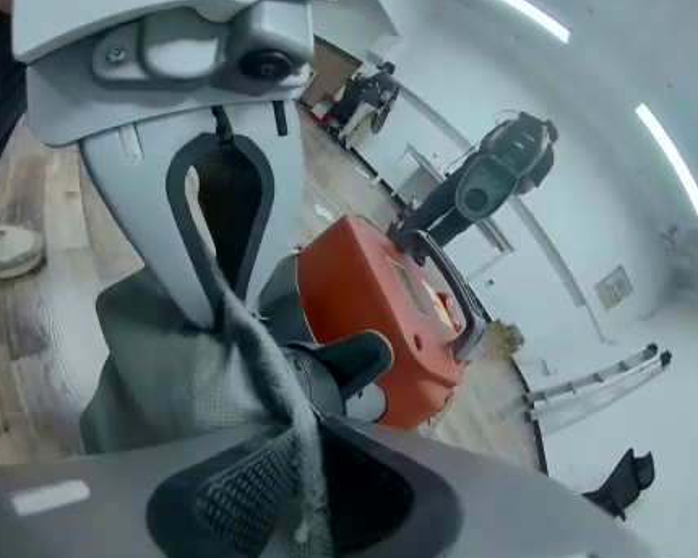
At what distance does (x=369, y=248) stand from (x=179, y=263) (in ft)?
0.48

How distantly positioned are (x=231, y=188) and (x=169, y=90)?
0.06m

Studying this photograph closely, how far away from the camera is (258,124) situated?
0.10 m

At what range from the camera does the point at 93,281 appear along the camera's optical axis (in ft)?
1.14

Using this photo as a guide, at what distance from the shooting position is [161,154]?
7.0cm

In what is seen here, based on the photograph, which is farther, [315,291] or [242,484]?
[315,291]

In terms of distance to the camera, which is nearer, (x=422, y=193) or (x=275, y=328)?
(x=275, y=328)

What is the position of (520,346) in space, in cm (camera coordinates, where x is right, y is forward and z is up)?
(281.9, 358.2, -103.9)

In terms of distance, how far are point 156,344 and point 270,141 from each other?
12.6cm

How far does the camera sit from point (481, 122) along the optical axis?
132.11 inches

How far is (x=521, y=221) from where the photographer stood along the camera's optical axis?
3408mm

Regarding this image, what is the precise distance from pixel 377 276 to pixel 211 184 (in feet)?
0.41

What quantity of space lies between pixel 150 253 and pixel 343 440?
0.351ft

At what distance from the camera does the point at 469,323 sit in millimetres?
216

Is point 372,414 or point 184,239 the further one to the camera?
point 372,414

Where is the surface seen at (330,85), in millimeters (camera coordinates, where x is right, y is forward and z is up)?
(-243, 3900, 3553)

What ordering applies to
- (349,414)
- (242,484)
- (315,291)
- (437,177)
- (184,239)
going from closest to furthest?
(242,484) < (184,239) < (349,414) < (315,291) < (437,177)

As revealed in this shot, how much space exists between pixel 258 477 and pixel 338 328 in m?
0.12

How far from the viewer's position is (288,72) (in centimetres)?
7.3

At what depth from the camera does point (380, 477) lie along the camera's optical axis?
0.201 ft

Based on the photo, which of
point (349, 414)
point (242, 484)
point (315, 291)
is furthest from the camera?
point (315, 291)

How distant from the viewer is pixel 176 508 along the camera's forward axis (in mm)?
31

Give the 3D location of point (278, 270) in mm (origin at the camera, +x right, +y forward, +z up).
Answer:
(-68, 230, 9)
